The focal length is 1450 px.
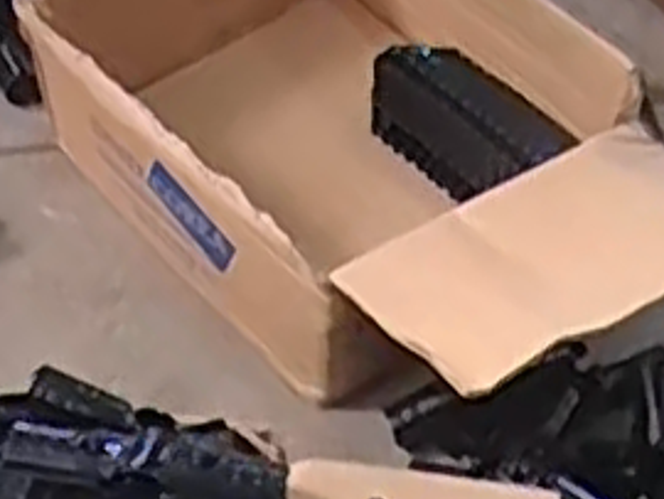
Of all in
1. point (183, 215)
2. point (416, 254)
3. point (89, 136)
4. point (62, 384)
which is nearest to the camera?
point (62, 384)

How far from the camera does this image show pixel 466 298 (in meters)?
0.766

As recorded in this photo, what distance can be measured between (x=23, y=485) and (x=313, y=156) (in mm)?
427

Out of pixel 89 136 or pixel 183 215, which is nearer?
pixel 183 215

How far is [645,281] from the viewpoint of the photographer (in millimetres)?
758

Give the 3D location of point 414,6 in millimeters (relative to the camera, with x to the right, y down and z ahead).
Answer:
(62, -183, 1090)

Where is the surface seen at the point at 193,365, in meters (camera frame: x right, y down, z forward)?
(-0.092, 0.077, 0.967)

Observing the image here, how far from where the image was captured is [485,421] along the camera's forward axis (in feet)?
2.894

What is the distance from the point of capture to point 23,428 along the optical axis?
27.26 inches

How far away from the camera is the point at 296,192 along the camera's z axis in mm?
1013

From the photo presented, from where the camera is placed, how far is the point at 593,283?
754 mm

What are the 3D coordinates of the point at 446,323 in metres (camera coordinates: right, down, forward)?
(0.060, 0.039, 0.755)

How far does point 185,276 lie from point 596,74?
302mm

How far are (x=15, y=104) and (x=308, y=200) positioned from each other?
0.241 meters

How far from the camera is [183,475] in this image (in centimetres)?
67.7

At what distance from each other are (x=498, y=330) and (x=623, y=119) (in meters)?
0.224

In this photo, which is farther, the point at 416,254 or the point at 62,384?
the point at 416,254

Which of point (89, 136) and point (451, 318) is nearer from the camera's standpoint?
point (451, 318)

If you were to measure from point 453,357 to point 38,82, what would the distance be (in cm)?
45.2

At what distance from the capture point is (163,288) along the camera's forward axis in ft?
3.224

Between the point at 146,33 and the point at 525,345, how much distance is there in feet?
1.485

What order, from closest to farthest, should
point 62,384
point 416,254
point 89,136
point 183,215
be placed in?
point 62,384 → point 416,254 → point 183,215 → point 89,136

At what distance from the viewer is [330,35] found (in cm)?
110.8
